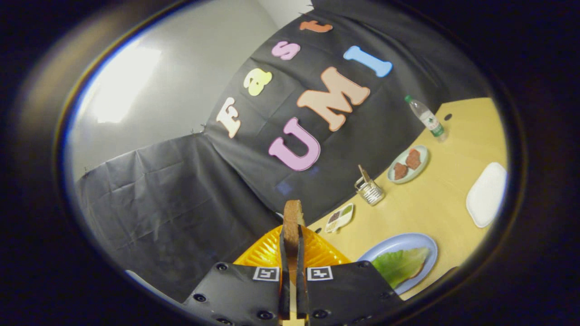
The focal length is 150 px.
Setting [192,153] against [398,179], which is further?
[192,153]

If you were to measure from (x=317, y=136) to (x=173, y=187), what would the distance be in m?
1.005

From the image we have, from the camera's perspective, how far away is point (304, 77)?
31.46 inches

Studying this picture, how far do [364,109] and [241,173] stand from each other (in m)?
1.032

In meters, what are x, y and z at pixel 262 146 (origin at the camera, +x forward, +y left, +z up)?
(1.060, 0.235, 0.190)

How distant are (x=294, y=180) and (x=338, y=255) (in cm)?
92.6

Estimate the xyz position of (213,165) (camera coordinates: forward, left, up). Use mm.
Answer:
(1086, 655, 34)

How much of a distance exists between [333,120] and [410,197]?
64.5 cm

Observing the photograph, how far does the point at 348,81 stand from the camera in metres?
0.701

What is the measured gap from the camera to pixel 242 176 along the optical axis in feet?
3.780

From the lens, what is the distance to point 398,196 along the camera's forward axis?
0.414 meters

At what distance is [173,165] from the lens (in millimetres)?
825

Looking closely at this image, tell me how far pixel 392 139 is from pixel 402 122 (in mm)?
138

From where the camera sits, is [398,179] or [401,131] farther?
[401,131]

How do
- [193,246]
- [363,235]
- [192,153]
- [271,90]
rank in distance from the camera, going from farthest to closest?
[192,153], [271,90], [193,246], [363,235]

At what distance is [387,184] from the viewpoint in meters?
0.555

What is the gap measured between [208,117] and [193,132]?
29.0 centimetres

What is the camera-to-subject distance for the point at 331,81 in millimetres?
742

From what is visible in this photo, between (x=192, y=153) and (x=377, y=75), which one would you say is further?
(x=192, y=153)

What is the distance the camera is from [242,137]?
111.9 cm

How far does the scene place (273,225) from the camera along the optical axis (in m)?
0.972

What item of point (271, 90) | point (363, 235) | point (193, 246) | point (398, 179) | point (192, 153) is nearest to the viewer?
point (363, 235)

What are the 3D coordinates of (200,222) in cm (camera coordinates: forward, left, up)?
(68.6, 54.1, -35.9)
